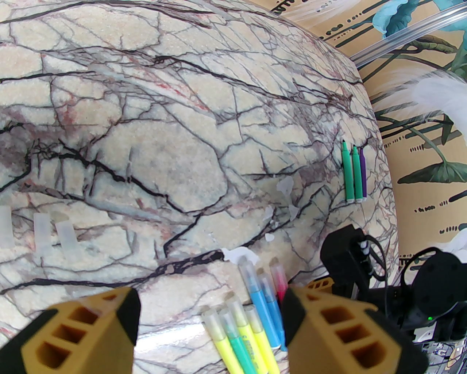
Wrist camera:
> Suppose a leash fixed at the camera lets a toy go as far as the teal pen near (227, 321) at most. Could the toy get to the green pen near (346, 156)?
no
> From the camera's view, which of left or right makes the statement 'the teal pen near (227, 321) lies to the ___ of the green pen near (346, 156)' untrue?
right
> If this photo is mirrored horizontally, which side of the teal pen near (227, 321) will the green pen near (346, 156) be on, left or right?
left
> Sorting objects by depth in ascending order, with depth measured from the camera, which comes last, the teal pen near (227, 321) or the green pen near (346, 156)?
the green pen
